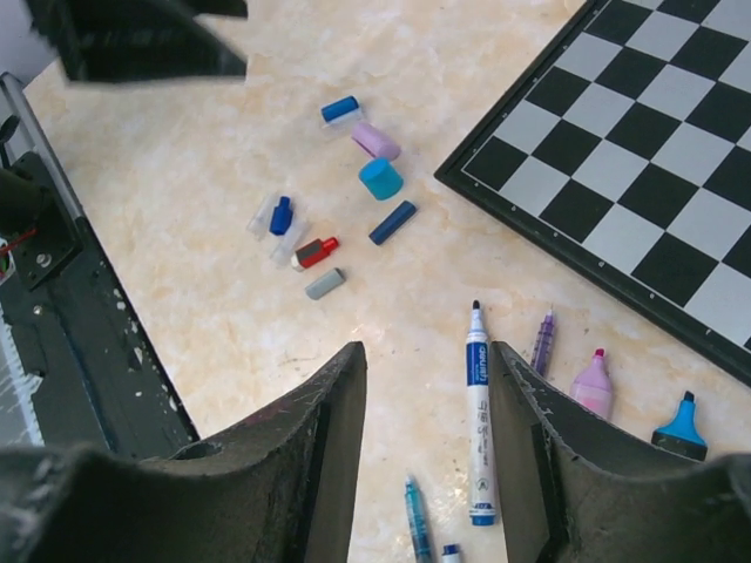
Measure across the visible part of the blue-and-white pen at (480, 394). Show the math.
Real span ≈ 13.7 cm
Opposite edges: (478, 301), (483, 524)
Span in pixels = sqrt((483 - 478)^2 + (524 - 301)^2) = 223 px
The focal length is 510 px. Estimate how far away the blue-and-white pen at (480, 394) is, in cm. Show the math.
Depth = focal length * real span / span in pixels = 510 * 13.7 / 223 = 31.3 cm
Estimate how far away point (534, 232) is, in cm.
33.5
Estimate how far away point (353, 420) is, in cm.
12.0
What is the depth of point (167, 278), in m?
0.460
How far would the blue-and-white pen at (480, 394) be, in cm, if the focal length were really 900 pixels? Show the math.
Depth = focal length * real span / span in pixels = 900 * 13.7 / 223 = 55.3 cm
